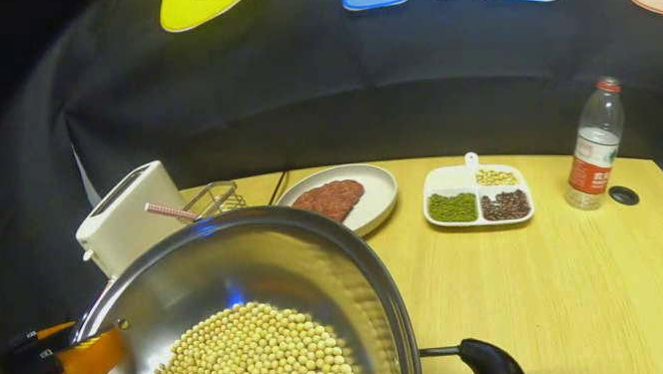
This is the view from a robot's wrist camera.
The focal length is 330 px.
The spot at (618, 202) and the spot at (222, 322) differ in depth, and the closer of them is the spot at (222, 322).
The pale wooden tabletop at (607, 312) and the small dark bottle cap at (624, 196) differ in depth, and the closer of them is the pale wooden tabletop.
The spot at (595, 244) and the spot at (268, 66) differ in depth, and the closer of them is the spot at (595, 244).
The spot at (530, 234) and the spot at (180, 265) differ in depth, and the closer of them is the spot at (180, 265).
